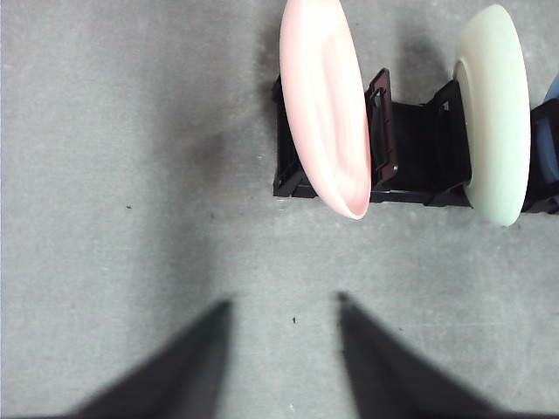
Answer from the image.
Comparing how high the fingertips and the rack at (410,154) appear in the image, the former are lower.
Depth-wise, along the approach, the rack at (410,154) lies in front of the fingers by 333mm.
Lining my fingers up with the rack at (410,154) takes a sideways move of 138mm to the right.
